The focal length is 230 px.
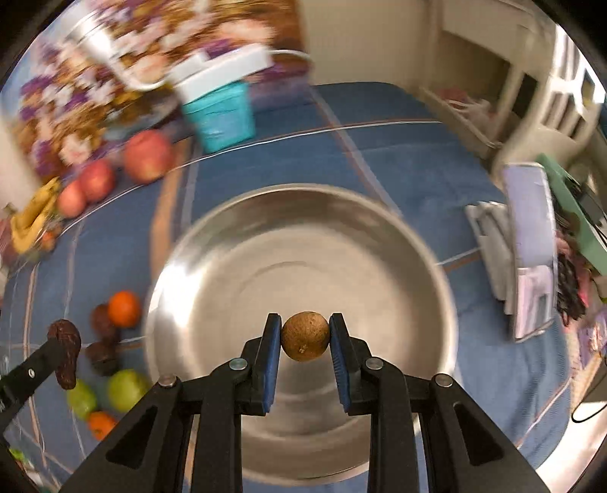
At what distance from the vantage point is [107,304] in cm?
17.2

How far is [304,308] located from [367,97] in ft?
1.21

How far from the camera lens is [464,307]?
162 millimetres

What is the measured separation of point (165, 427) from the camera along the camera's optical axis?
45 millimetres

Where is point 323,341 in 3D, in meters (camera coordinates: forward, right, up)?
(0.112, 0.011, -0.041)

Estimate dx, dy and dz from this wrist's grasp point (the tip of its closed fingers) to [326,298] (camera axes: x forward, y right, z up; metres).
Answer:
(0.051, 0.017, 0.007)

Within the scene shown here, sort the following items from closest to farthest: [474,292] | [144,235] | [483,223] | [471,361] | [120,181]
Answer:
1. [471,361]
2. [474,292]
3. [483,223]
4. [144,235]
5. [120,181]

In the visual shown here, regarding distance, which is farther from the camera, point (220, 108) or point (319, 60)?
point (319, 60)

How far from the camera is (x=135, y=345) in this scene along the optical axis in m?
0.17

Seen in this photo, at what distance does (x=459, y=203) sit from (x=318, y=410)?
24.5 cm

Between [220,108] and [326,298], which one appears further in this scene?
[220,108]

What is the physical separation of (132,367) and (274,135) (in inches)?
12.57

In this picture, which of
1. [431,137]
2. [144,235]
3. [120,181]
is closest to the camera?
[144,235]

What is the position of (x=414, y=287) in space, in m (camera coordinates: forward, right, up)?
(0.163, 0.085, -0.021)

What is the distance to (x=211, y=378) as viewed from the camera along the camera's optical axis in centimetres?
7.1

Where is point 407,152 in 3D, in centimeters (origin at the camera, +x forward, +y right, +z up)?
(24.7, 13.1, 13.5)

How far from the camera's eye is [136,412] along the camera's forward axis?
48 mm

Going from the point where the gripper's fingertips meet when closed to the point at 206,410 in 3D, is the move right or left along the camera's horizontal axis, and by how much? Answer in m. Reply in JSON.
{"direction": "left", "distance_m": 0.030}

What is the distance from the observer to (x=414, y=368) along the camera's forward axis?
0.468 feet

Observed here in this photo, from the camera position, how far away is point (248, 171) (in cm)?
24.3

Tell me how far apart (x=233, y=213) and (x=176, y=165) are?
172mm

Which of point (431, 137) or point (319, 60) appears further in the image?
point (319, 60)

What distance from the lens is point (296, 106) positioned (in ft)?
1.03

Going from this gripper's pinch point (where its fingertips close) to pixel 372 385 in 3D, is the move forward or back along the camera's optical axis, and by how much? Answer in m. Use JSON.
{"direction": "back", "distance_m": 0.058}

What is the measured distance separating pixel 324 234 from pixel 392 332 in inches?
3.91

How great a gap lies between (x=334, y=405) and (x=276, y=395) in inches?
1.70

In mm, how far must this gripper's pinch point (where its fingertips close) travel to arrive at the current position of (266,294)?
65
